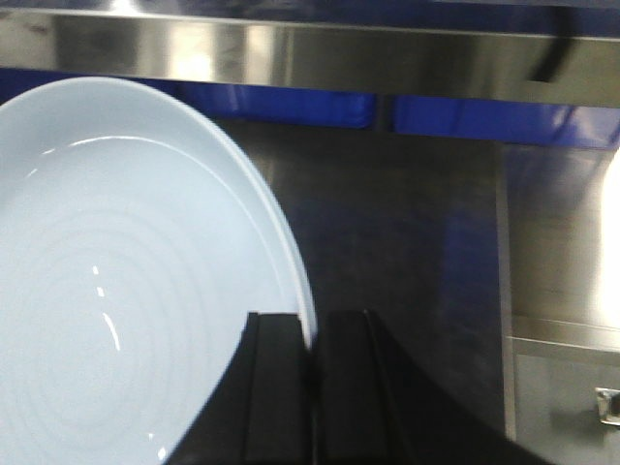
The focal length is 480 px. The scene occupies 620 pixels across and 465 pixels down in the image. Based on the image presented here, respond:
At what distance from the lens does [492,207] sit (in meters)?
0.378

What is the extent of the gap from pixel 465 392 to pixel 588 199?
0.740 meters

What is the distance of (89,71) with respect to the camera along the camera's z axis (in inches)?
15.27

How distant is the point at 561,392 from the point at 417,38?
980 millimetres

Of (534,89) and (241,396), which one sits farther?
(534,89)

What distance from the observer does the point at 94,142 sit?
0.552 ft

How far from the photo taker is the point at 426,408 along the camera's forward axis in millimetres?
79

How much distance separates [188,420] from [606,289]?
805 millimetres

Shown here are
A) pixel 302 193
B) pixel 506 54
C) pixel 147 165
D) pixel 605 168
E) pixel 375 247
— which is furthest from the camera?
pixel 605 168

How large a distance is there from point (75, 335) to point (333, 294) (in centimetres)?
19.6

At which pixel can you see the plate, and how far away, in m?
(127,290), 0.166 m

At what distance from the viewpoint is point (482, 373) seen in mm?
302

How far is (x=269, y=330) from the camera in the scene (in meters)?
0.106

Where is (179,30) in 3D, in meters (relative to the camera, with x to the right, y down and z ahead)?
(-0.097, -0.137, 0.359)

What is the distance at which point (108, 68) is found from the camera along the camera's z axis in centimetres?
38.6

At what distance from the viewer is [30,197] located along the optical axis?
0.593 ft

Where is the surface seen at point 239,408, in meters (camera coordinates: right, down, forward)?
(-0.012, 0.032, 0.083)

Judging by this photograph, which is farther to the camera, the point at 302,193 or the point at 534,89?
the point at 302,193
